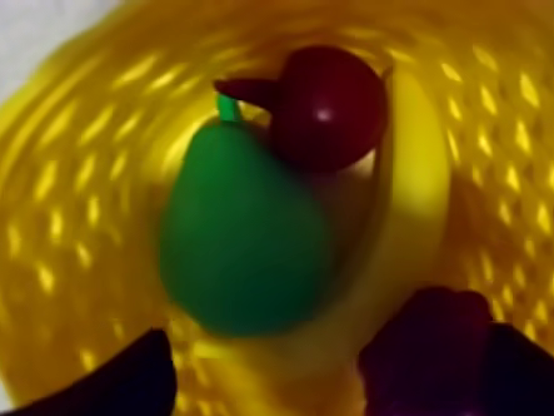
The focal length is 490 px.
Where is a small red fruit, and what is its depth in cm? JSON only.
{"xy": [325, 107], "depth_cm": 15.6}
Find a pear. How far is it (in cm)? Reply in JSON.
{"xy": [240, 231], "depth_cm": 15.7}
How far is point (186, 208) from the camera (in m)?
0.161
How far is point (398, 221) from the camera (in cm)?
18.2
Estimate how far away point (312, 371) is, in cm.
19.6
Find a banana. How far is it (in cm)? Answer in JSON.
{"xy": [413, 213], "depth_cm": 18.2}
